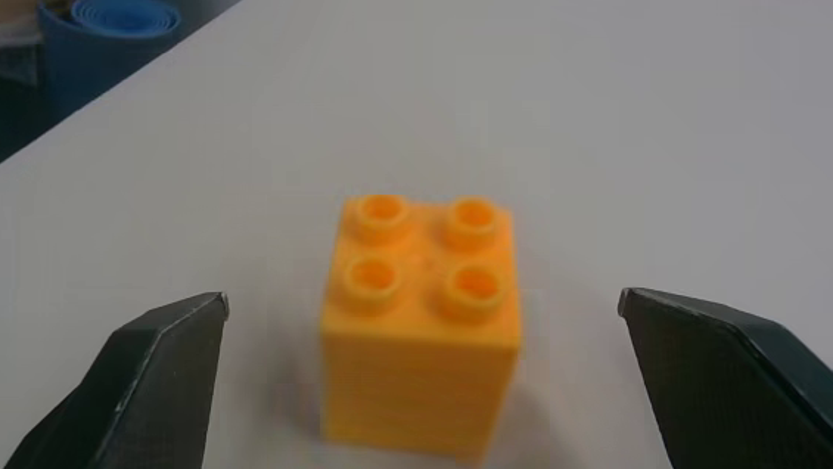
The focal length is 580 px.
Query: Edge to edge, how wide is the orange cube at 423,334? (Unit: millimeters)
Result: 31
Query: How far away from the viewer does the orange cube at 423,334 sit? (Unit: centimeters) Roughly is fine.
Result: 9
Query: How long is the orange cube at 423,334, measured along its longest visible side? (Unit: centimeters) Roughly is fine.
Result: 5
